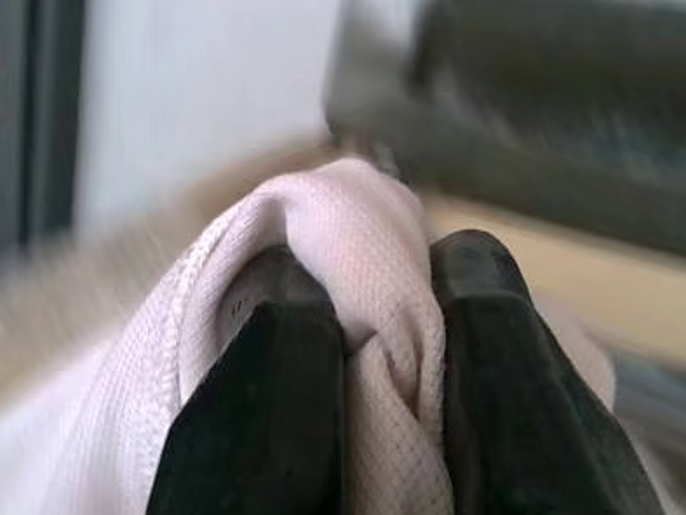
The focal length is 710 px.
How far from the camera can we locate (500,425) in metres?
0.062

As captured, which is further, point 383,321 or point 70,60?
point 70,60

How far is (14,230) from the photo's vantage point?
0.766 meters

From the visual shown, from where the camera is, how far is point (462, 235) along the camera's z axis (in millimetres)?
92

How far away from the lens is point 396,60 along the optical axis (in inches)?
19.02

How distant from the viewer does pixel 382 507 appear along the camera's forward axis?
66 millimetres

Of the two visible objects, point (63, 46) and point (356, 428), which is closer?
point (356, 428)

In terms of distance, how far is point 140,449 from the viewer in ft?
0.276

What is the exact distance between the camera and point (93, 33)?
0.711 m

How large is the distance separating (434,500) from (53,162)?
2.489ft

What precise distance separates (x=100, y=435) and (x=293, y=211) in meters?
0.039

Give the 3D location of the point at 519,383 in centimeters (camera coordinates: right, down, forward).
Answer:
(1.6, 1.1, 6.5)

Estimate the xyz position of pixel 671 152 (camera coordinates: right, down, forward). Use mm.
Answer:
(199, -64, 431)

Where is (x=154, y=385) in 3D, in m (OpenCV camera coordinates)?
(-0.022, 0.015, 0.083)

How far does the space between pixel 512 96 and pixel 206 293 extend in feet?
1.351

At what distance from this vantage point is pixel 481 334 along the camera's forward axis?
70 mm

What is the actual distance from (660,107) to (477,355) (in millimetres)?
421

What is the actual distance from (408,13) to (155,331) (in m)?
0.439

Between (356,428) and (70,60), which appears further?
(70,60)

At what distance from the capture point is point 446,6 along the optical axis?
0.477m
